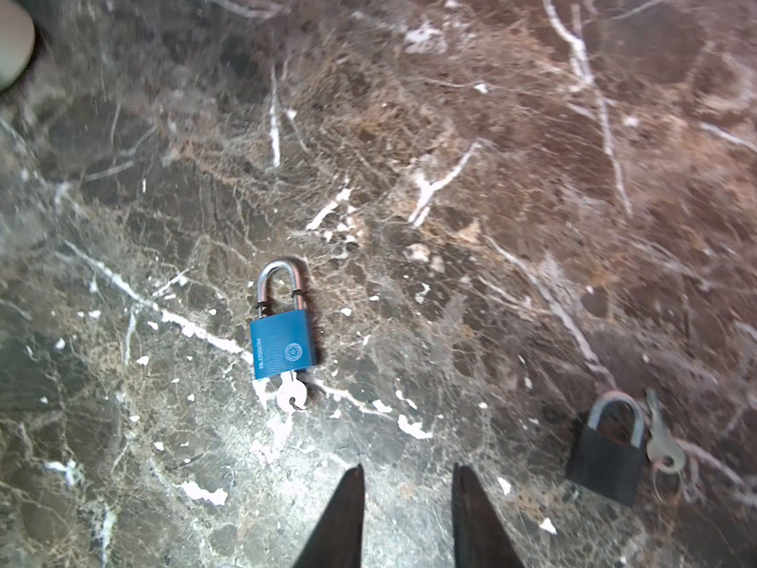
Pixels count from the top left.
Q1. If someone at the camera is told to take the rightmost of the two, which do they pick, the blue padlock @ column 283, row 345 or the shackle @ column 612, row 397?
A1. The shackle

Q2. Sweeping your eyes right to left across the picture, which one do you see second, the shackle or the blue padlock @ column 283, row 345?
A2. The blue padlock

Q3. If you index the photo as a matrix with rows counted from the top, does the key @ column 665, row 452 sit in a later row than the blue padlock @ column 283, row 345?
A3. Yes

